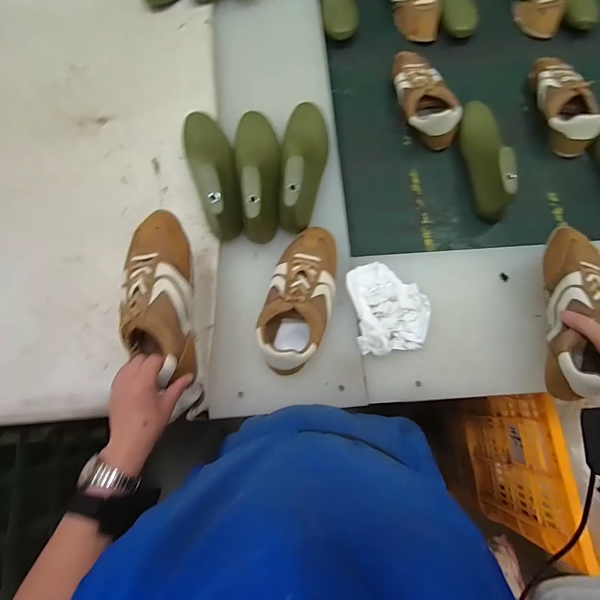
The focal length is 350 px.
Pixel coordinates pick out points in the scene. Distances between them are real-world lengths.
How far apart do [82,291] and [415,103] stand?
716mm

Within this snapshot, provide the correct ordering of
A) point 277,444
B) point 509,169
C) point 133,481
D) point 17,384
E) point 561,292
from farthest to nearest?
1. point 509,169
2. point 17,384
3. point 561,292
4. point 133,481
5. point 277,444

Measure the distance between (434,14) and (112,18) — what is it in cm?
72.0

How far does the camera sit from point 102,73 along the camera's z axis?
72.1 cm

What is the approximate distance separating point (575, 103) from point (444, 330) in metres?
0.543

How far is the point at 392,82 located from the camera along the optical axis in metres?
0.742

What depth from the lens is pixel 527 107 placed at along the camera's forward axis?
0.755 m

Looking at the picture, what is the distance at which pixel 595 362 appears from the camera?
482 mm

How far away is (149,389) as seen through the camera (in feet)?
1.349

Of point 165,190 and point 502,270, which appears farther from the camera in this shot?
point 165,190

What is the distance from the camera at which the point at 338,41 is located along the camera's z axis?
80.0 centimetres

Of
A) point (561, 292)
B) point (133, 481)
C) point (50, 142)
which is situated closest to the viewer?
point (133, 481)

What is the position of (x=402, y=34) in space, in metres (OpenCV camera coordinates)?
(0.235, -0.606, 0.803)

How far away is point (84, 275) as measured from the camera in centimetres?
60.4

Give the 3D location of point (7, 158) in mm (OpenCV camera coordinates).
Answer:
(-582, -281, 699)

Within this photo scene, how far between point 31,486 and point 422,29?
4.021 feet

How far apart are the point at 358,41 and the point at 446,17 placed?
20.0 centimetres

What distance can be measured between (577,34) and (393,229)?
2.258ft

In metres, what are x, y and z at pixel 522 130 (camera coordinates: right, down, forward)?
(0.476, -0.363, 0.753)

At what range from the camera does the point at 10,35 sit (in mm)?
770

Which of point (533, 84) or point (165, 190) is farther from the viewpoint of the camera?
point (533, 84)

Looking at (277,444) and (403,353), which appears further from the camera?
(403,353)

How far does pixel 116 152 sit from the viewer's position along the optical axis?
68.5 cm
